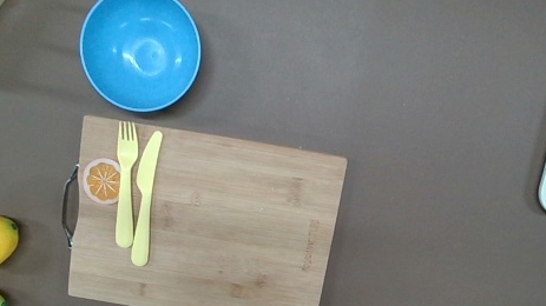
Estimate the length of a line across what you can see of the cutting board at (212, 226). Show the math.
True span ≈ 32.5 cm
Edges: (79, 205), (330, 246)
Span in the image = √((330 - 79)² + (246 - 205)²) = 254 px
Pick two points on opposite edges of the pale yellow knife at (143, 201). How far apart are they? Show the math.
True span ≈ 16.7 cm
Edges: (136, 265), (151, 135)
Span in the image = √((151 - 136)² + (265 - 135)²) = 131 px
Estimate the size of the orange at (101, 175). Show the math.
True span ≈ 5.6 cm
Edges: (101, 158), (101, 203)
Span in the image = 203 - 158 = 45 px
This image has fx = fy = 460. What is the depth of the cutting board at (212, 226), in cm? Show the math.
Depth = focal length × true span / span in the image = 460 × 32.5 / 254 = 58.9 cm
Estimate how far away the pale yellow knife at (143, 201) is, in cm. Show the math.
Depth = focal length × true span / span in the image = 460 × 16.7 / 131 = 58.6 cm
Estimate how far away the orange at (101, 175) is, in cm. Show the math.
Depth = focal length × true span / span in the image = 460 × 5.6 / 45 = 57.2 cm
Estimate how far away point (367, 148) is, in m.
0.58
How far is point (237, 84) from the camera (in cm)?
56.6
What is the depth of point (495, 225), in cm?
59.7
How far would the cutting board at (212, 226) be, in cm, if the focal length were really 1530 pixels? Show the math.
Depth = focal length × true span / span in the image = 1530 × 32.5 / 254 = 195.8 cm
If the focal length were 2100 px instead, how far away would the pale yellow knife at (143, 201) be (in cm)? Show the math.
Depth = focal length × true span / span in the image = 2100 × 16.7 / 131 = 267.7 cm
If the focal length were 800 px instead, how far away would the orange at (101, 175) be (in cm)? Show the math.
Depth = focal length × true span / span in the image = 800 × 5.6 / 45 = 99.6 cm
